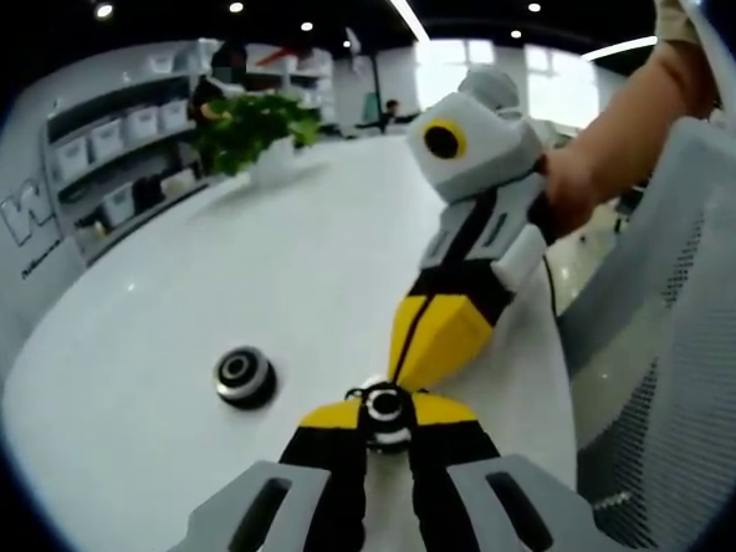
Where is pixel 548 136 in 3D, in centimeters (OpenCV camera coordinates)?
(319.3, -253.1, 342.8)

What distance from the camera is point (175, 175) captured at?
5.645ft

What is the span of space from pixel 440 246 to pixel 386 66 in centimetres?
533.4

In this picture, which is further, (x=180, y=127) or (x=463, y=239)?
(x=180, y=127)

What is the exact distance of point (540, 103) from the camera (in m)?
3.236

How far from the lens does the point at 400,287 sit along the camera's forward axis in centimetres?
22.5

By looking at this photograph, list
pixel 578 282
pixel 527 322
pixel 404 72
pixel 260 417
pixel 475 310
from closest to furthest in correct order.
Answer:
pixel 475 310 → pixel 260 417 → pixel 527 322 → pixel 578 282 → pixel 404 72

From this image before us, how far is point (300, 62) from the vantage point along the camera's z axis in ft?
9.057

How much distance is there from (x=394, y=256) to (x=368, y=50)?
1990 millimetres

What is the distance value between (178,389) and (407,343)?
0.594ft

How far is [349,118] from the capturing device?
4.489 meters

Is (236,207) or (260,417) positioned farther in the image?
(236,207)

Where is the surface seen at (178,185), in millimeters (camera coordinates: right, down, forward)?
(-1643, -773, 1757)

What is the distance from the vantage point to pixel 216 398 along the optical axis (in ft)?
0.492

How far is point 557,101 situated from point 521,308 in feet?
17.670

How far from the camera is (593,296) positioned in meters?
0.138

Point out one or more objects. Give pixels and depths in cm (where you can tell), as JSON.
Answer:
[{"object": "small metal wheel", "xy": [384, 410], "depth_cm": 12.0}, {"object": "mesh chair", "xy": [683, 347]}]

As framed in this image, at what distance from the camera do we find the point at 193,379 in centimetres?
16.4
